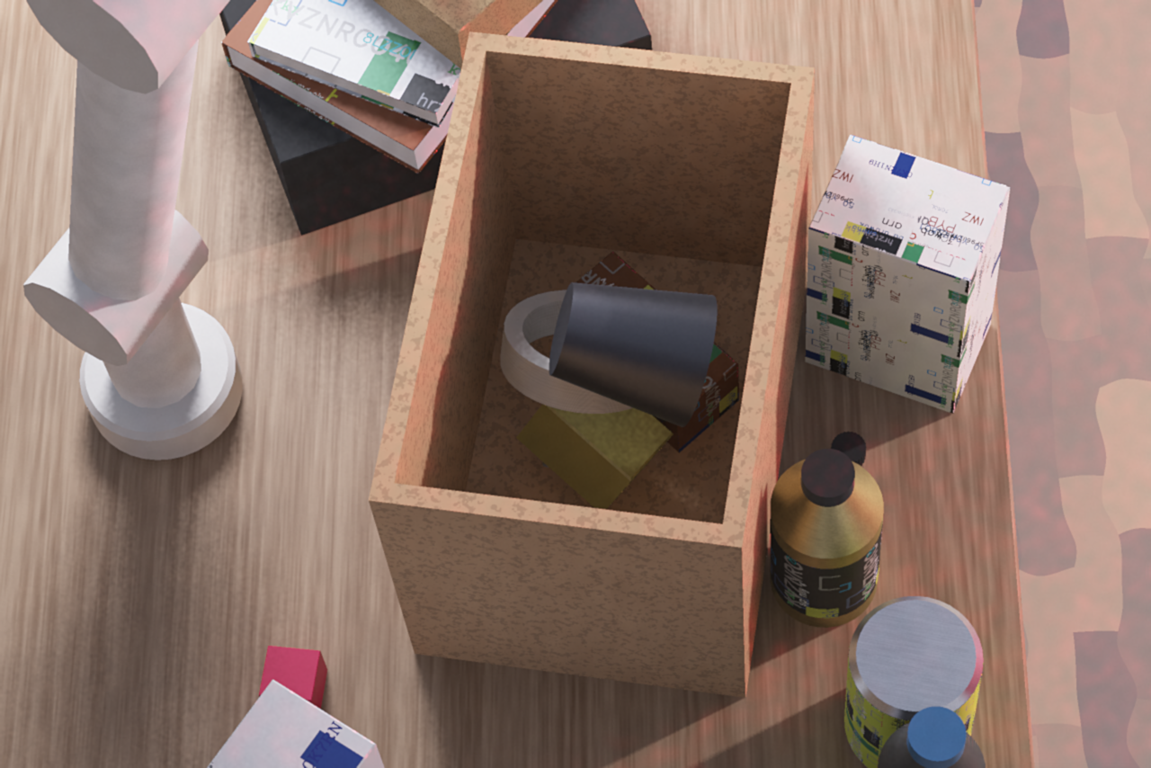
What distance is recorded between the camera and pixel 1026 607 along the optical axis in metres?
2.38

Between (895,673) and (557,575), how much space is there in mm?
194

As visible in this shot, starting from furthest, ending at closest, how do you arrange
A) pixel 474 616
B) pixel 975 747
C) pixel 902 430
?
1. pixel 902 430
2. pixel 474 616
3. pixel 975 747

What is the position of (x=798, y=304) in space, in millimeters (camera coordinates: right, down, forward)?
(137, -49, 1761)

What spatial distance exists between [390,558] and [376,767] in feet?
0.44

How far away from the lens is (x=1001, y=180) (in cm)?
256.5

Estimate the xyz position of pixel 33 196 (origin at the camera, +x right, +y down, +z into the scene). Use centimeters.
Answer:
(-35.5, -12.3, 188.3)

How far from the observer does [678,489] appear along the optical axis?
5.757 ft

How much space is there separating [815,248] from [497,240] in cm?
21.7

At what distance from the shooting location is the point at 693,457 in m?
1.76

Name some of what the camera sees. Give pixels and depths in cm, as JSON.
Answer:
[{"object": "box", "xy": [903, 272], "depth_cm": 164.2}, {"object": "can", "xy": [908, 670], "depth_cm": 157.9}]

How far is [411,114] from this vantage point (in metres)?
1.75

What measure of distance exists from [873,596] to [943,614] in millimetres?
126

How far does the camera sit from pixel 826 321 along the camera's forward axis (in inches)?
68.24

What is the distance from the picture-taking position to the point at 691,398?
1.61 m

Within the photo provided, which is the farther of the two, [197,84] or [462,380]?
[197,84]

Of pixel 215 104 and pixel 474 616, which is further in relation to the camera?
pixel 215 104

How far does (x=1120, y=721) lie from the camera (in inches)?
91.65
